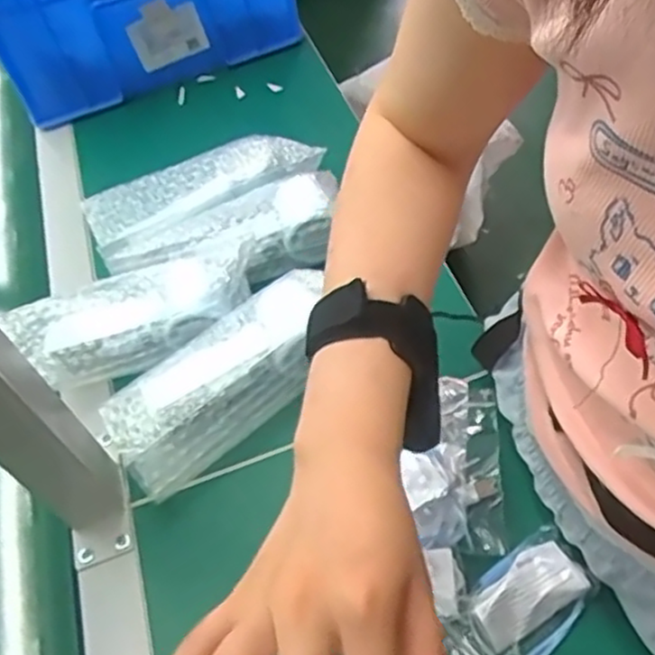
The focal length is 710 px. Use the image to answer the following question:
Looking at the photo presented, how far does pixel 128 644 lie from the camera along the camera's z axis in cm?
50.0

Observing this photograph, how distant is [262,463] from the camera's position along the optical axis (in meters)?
0.54

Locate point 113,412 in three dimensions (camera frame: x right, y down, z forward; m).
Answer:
(-0.152, 0.060, 0.520)

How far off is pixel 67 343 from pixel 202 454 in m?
0.15

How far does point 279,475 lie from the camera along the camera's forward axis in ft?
1.78

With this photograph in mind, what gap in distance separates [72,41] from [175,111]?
133 mm

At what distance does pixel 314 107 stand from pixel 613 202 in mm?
726

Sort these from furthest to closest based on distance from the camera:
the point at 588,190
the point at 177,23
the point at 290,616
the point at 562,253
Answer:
the point at 177,23 → the point at 562,253 → the point at 290,616 → the point at 588,190

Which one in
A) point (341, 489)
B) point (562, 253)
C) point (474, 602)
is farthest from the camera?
point (474, 602)

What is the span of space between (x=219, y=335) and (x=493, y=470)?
225 mm

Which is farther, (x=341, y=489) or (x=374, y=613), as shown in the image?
(x=341, y=489)

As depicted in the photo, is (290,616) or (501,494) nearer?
(290,616)

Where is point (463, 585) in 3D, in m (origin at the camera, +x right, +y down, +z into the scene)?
(0.085, 0.160, 0.449)

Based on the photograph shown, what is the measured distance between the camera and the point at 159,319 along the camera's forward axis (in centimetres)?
56.6

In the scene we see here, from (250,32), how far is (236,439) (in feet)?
1.71

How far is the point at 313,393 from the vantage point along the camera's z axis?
13.20 inches

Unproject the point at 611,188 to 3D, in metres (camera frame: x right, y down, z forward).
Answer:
(0.091, -0.045, 0.220)

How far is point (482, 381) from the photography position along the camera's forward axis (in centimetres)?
54.4

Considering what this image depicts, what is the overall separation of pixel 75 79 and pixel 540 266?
60.8 centimetres

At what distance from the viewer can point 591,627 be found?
17.02 inches

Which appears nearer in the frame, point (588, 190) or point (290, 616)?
point (588, 190)

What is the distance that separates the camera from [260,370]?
0.52m

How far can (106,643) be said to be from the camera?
1.625 feet
